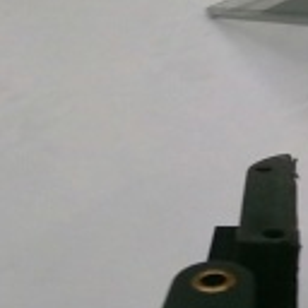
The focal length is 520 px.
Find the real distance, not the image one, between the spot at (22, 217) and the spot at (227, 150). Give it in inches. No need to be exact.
3 inches.

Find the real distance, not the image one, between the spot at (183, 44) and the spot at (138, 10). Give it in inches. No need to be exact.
2 inches.

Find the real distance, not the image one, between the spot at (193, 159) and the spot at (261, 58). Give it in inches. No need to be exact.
3 inches.

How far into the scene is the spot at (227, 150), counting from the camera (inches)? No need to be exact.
9 inches.

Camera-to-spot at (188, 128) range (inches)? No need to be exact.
9 inches.

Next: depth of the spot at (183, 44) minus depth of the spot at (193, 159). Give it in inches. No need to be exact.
3 inches.

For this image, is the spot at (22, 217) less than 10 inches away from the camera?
Yes.

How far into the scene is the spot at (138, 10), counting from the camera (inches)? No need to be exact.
13 inches.

